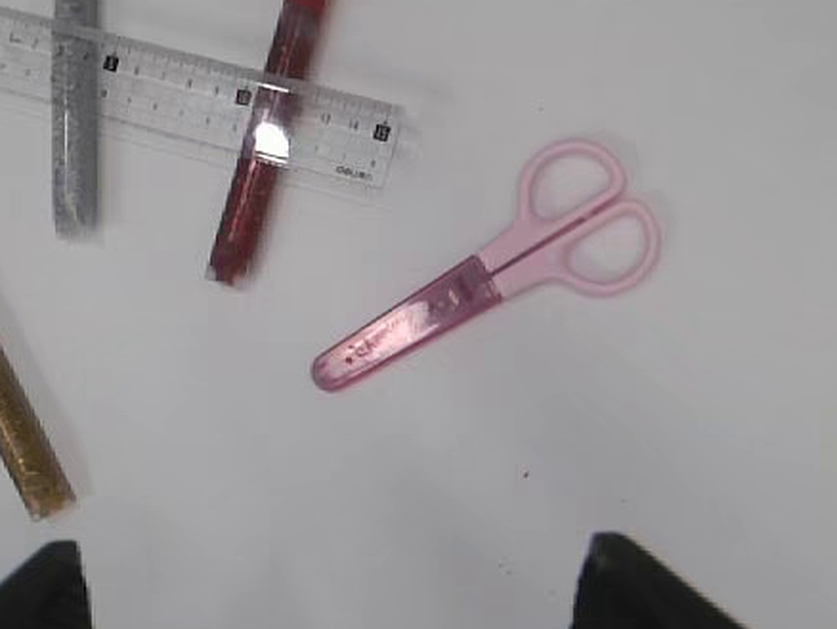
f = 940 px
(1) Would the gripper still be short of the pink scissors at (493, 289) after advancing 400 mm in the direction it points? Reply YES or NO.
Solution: NO.
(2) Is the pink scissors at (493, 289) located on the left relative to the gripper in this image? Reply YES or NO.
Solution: NO.
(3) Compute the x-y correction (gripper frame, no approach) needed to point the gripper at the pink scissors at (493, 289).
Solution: Right: 60 mm / down: 32 mm.
